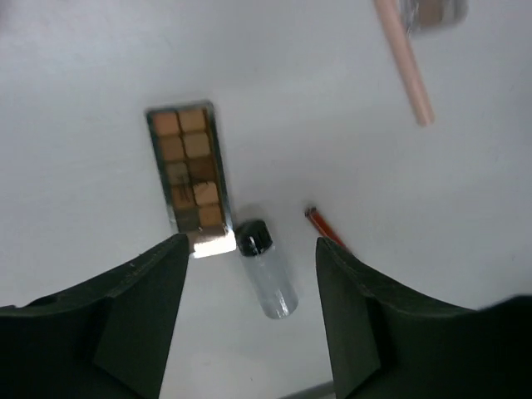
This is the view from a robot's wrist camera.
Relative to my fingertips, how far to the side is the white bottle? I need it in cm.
0.7cm to the right
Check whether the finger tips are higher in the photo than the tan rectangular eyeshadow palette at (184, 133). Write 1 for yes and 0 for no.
0
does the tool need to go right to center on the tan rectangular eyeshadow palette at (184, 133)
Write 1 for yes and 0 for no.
0
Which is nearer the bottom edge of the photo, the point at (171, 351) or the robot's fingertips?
the point at (171, 351)
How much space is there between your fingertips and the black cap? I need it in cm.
approx. 12.1cm
